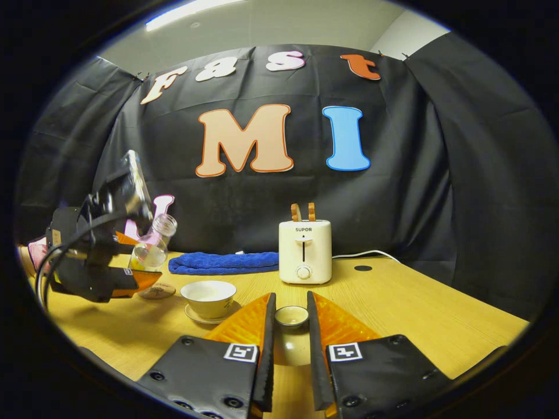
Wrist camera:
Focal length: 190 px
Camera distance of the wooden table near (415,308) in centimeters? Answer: 20.7 centimetres
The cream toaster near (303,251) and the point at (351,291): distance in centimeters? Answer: 15.0 centimetres
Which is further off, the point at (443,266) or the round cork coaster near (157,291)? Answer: The point at (443,266)
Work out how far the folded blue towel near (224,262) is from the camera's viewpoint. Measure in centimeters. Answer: 52.2 centimetres
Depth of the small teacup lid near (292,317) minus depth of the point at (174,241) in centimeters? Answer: -63.9 centimetres
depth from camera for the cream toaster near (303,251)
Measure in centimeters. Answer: 41.1 centimetres
